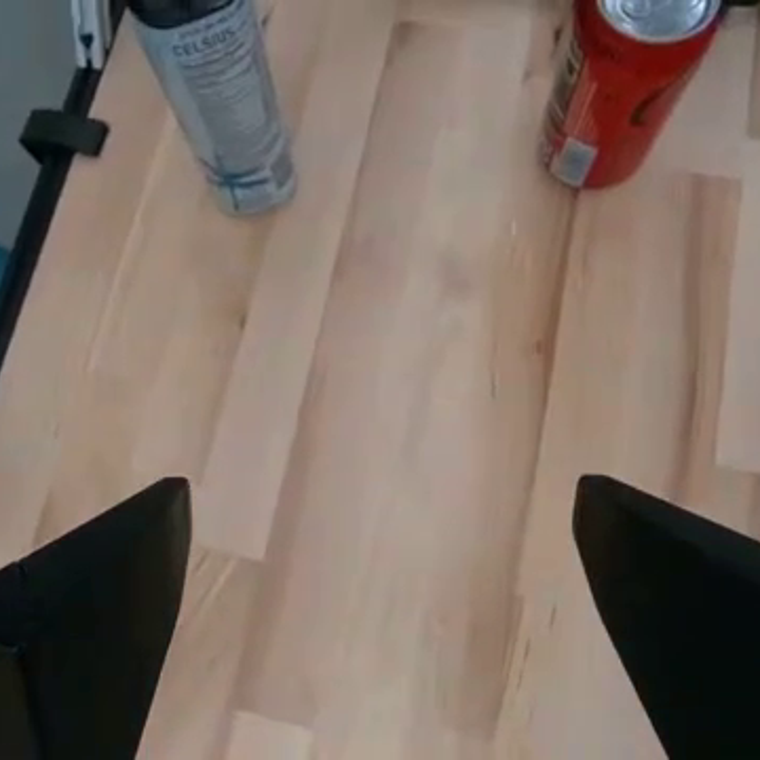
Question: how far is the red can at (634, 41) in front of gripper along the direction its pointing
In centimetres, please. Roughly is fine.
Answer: 25 cm

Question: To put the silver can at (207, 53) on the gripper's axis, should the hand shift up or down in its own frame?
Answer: up

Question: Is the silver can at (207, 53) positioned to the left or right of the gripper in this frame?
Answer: left

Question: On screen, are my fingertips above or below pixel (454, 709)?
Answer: above

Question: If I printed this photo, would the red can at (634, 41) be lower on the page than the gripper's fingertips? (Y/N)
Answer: N

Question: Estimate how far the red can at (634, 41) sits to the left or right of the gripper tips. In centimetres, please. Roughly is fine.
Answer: 13 cm to the right

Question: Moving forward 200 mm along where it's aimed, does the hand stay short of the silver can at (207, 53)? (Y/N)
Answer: Y

